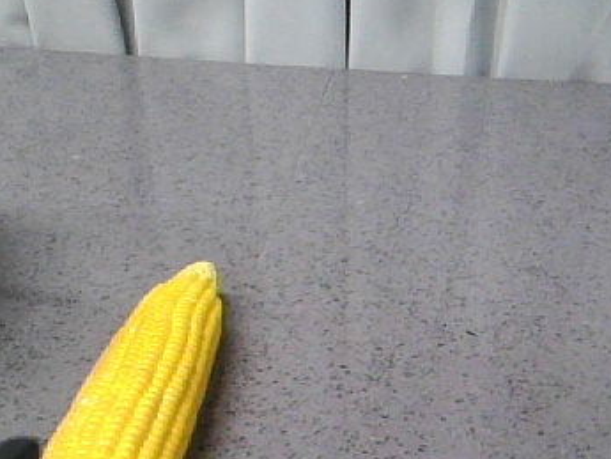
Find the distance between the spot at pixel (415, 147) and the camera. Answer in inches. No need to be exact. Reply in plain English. The camera is separated from the spot at pixel (415, 147) by 25 in.
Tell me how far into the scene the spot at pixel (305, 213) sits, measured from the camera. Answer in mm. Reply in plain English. The z-distance from the camera to the spot at pixel (305, 213) is 560 mm.
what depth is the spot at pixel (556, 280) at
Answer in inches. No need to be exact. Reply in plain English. From the lens, the spot at pixel (556, 280) is about 19 in away.
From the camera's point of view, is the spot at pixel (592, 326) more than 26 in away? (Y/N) N
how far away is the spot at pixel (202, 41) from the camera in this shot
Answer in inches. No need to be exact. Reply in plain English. In this image, the depth of the spot at pixel (202, 41) is roughly 31 in.
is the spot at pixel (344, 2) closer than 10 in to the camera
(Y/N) N
